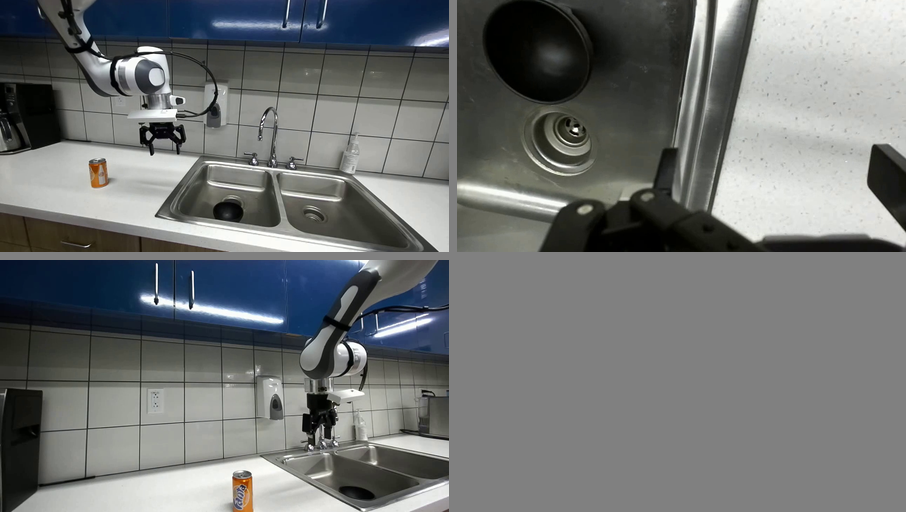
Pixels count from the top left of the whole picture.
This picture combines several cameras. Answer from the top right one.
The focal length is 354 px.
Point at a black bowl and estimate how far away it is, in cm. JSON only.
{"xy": [536, 51], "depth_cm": 43.7}
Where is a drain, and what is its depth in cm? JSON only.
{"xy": [561, 144], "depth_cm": 52.9}
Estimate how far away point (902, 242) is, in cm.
38.8
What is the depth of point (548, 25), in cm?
42.2
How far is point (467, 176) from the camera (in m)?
0.529
